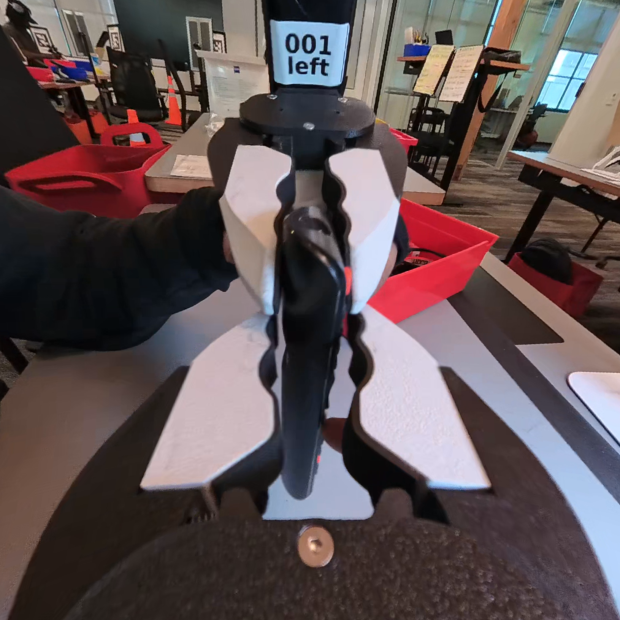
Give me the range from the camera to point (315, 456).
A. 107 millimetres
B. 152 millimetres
B.
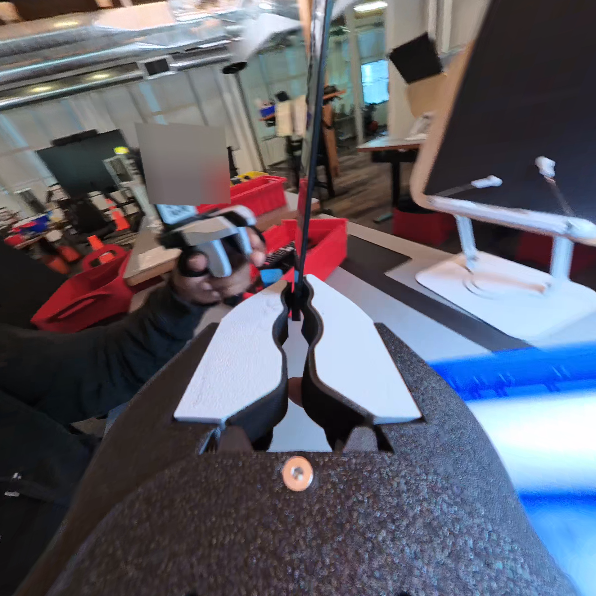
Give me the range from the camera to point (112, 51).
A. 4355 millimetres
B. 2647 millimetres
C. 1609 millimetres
A.
